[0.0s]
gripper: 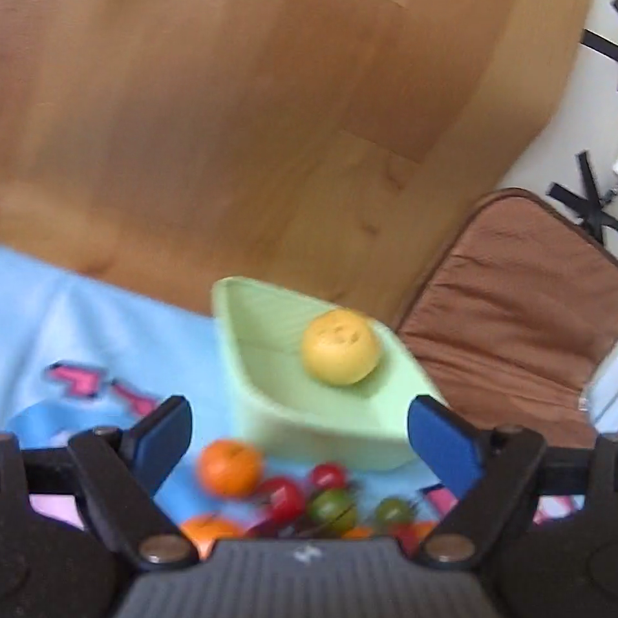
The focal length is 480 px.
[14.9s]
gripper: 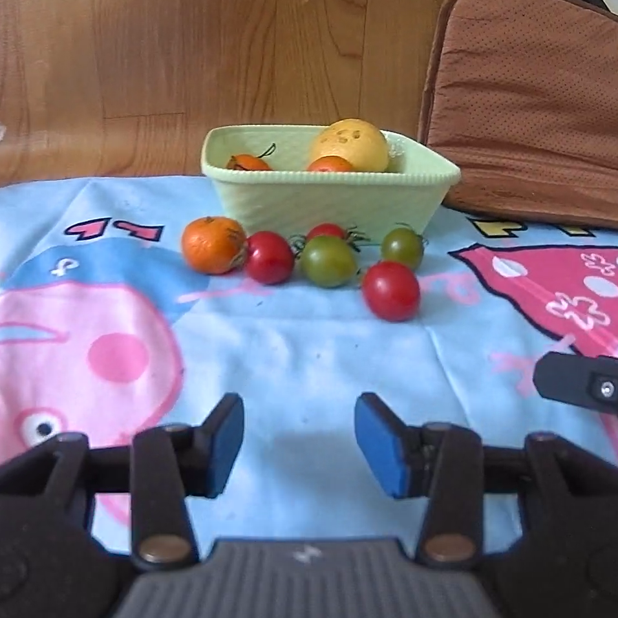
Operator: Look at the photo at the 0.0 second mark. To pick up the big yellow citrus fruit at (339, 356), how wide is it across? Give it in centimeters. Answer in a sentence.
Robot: The estimated width of the big yellow citrus fruit at (339, 356) is 7 centimetres.
